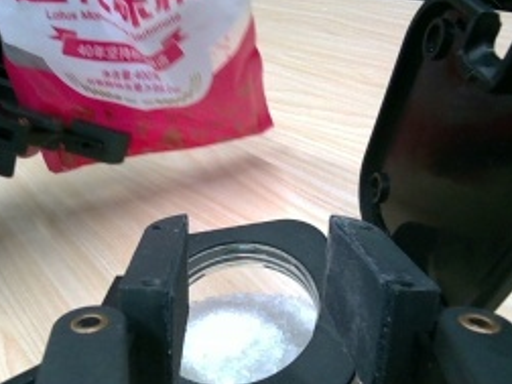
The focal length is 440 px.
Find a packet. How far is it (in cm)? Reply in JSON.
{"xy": [133, 55], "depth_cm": 23.4}
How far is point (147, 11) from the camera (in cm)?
21.8
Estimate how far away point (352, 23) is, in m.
0.48
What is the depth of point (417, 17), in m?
0.12
